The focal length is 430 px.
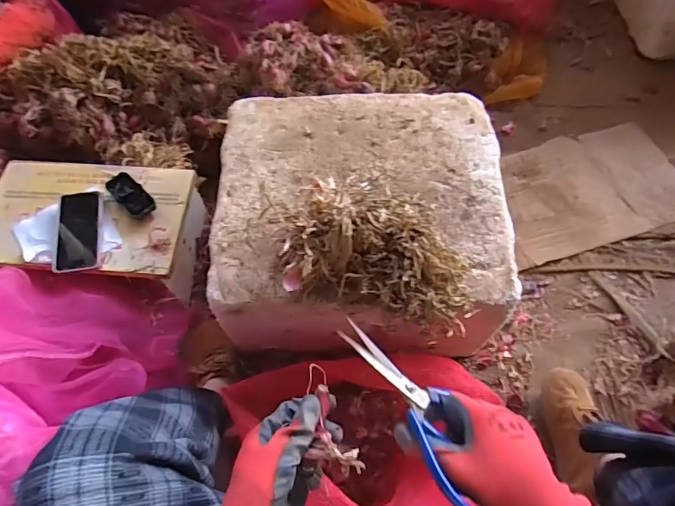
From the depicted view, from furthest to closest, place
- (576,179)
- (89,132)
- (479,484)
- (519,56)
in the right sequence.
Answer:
(519,56)
(576,179)
(89,132)
(479,484)

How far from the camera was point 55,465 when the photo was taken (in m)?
0.348

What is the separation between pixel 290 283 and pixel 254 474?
9.42 inches

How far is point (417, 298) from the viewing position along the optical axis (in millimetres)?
530

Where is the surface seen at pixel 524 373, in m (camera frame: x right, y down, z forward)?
(0.358, 0.235, 0.834)

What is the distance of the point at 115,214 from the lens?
80.4 centimetres

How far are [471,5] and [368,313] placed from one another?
3.507 ft

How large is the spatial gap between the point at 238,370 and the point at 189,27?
96.5 centimetres

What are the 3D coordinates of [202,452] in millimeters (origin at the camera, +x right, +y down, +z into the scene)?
(-157, 232, 486)

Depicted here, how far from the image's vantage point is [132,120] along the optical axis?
3.275 feet

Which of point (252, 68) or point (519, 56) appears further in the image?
point (519, 56)

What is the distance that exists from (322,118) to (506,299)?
1.349 ft

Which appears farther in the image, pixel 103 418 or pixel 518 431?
pixel 103 418

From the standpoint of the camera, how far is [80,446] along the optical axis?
0.365 meters

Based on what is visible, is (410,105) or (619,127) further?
(619,127)

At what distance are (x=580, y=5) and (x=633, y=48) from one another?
0.255m

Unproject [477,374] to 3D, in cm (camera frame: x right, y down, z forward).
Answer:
(26.7, 23.5, 82.8)

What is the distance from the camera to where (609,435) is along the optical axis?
586 mm

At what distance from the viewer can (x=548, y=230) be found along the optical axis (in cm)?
98.6

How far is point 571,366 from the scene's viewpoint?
85.1 cm

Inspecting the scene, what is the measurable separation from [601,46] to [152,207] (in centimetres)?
140.6

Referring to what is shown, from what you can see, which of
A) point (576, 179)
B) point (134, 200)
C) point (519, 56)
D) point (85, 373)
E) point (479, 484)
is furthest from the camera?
point (519, 56)

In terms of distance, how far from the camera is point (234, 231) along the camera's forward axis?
0.650m
